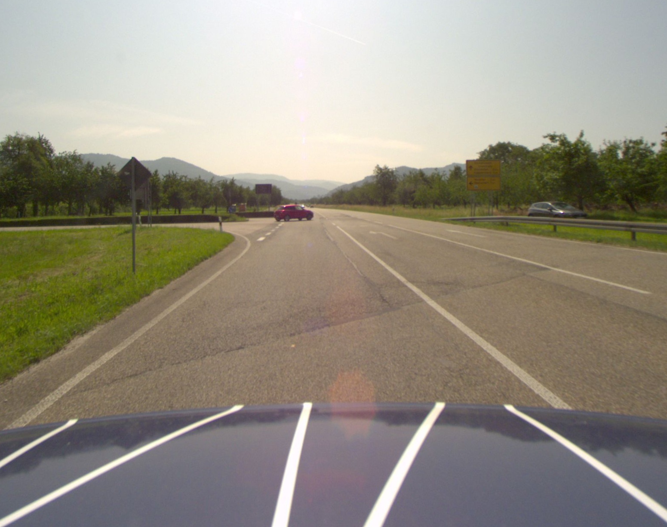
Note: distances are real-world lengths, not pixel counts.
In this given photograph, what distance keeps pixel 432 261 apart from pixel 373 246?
4304 millimetres

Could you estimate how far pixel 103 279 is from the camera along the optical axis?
30.7ft

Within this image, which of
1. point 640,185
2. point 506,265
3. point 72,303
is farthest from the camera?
point 640,185

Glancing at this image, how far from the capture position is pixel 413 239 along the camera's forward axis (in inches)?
694

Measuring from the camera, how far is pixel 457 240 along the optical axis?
16.9m

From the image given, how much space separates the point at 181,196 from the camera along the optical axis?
218ft

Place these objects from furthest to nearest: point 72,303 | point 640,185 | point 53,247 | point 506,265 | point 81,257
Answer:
point 640,185
point 53,247
point 81,257
point 506,265
point 72,303

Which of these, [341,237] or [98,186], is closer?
[341,237]

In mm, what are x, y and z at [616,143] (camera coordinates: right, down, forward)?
(20822, -9035, 29459)

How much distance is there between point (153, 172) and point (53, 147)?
80.6 feet

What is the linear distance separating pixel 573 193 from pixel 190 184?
212 ft

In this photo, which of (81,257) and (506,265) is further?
(81,257)

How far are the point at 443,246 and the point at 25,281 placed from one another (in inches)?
517

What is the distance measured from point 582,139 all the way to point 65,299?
33718mm

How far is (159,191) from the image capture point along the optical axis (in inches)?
2368

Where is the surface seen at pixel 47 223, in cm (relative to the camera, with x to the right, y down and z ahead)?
(-2666, -372, 3461)

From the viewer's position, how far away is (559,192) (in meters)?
29.9

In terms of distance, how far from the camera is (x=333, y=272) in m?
9.77

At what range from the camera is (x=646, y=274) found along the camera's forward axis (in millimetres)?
8872

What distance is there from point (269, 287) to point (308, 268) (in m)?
2.29

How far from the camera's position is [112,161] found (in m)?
58.5

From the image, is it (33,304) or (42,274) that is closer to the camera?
(33,304)

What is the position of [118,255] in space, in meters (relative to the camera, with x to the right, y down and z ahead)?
(-8.42, -0.35, 14.89)
